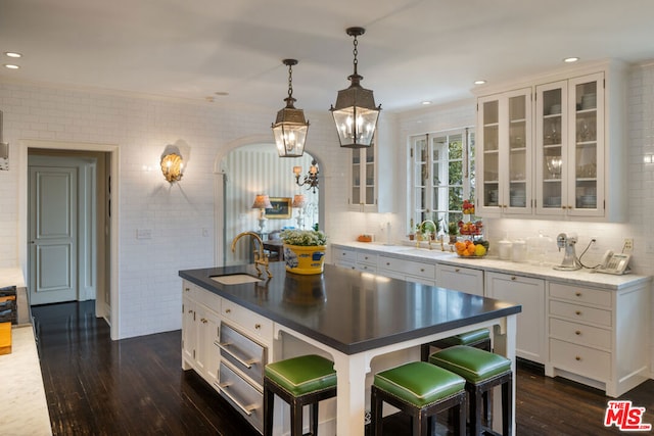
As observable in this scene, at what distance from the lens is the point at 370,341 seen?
2.05m

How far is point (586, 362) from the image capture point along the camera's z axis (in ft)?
12.5

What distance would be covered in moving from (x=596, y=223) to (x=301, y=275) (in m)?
2.65

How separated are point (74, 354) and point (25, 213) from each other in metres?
1.48

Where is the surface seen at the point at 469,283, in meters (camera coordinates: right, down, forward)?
(1.42, 0.65, 4.67)

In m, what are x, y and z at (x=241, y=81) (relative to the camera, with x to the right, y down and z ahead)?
(-0.85, -1.36, 4.68)

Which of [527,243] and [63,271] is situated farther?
[63,271]

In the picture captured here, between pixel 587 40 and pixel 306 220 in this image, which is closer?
pixel 587 40

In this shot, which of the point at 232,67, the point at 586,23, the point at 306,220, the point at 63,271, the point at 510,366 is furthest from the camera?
the point at 306,220

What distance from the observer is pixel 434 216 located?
616 cm

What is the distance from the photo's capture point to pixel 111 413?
3375 millimetres

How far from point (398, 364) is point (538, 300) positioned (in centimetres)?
177

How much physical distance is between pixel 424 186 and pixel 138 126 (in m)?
3.60

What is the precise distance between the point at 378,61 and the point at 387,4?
1.18 metres

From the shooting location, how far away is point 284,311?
8.43ft

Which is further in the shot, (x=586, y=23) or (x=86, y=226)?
(x=86, y=226)

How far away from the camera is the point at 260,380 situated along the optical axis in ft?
9.30

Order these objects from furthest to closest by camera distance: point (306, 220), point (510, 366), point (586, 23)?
point (306, 220), point (586, 23), point (510, 366)

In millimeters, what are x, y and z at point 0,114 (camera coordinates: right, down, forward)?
(-1619, -512, 2334)

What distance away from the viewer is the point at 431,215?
618 cm

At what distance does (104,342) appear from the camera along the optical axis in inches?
197

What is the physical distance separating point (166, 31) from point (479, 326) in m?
2.82

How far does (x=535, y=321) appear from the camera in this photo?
13.6ft
